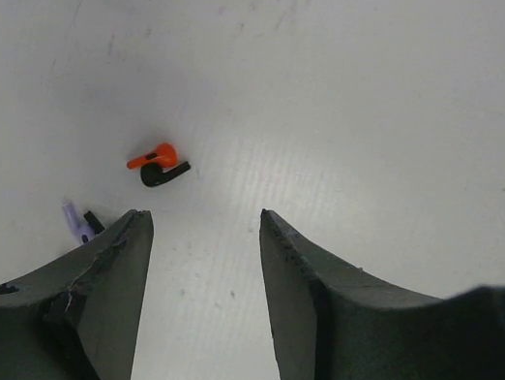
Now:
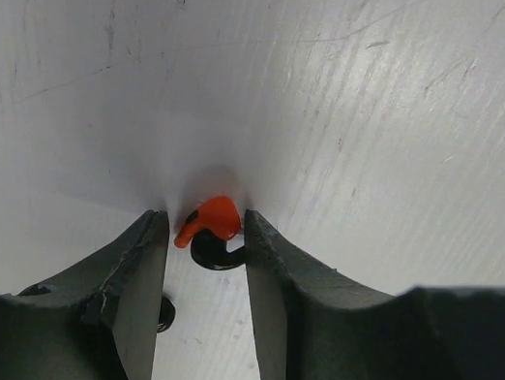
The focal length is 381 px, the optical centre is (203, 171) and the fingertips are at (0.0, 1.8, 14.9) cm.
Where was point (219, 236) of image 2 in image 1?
[161, 162]
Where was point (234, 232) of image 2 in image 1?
[173, 163]
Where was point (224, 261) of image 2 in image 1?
[162, 176]
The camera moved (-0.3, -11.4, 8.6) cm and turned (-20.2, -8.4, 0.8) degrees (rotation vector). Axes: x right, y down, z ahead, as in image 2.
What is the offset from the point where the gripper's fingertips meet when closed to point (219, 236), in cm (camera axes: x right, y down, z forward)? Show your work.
In image 1: (161, 162)
Lens distortion: small
With the camera's turn undone = (161, 162) rotated by (20.2, 8.4, -0.8) degrees = (215, 21)
Disparity in y = 21 - 236 = -215 px
Pixels from centre = 21 - 171 = -150 px
Depth = (focal length · move down - pixels from centre · move ahead) / disparity = (381 · (-11.4) - (-150) · 8.6) / (-215) = (-4343.4 - (-1290)) / (-215) = -3053.4 / (-215) = 14.2 cm
Right of the camera = (x - centre x) · depth / focal length = (219 - 203) · 14.2 / 381 = 0.6 cm
Down from the camera = (y - centre y) · depth / focal length = (236 - 171) · 14.2 / 381 = 2.4 cm
From the fingertips = (right, down, depth) - fingertips = (0.6, 2.4, 14.2) - (0.0, 1.8, 14.9) = (0.6, 0.6, -0.7) cm
Would the fingertips close on that exact spot? yes
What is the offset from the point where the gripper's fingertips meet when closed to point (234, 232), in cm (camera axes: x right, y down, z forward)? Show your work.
In image 1: (173, 163)
Lens distortion: small
With the camera's turn undone = (173, 163) rotated by (20.2, 8.4, -0.8) degrees = (228, 22)
Disparity in y = 22 - 232 = -210 px
Pixels from centre = 22 - 171 = -149 px
Depth = (focal length · move down - pixels from centre · move ahead) / disparity = (381 · (-11.4) - (-149) · 8.6) / (-210) = (-4343.4 - (-1281.4)) / (-210) = -3062 / (-210) = 14.6 cm
Right of the camera = (x - centre x) · depth / focal length = (234 - 203) · 14.6 / 381 = 1.2 cm
Down from the camera = (y - centre y) · depth / focal length = (232 - 171) · 14.6 / 381 = 2.3 cm
From the fingertips = (right, down, depth) - fingertips = (1.2, 2.3, 14.6) - (0.0, 1.8, 14.9) = (1.2, 0.5, -0.3) cm
Would the fingertips close on that exact spot? yes
